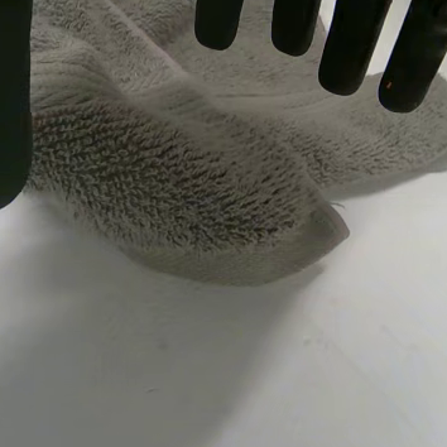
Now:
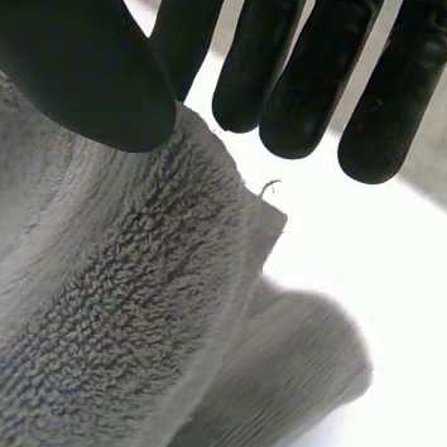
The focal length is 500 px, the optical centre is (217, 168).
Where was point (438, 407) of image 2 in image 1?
out of view
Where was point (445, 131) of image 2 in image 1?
out of view
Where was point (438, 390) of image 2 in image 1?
out of view
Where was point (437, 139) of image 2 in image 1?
out of view
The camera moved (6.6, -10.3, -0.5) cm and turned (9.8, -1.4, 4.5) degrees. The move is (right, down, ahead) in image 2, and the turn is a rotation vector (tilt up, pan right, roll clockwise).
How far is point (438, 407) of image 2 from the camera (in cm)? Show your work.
Match in image 1: out of view, so can't triangulate
Estimated depth ≈ 33.8 cm
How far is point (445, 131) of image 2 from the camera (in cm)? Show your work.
Match in image 1: out of view, so can't triangulate
Estimated depth ≈ 59.5 cm
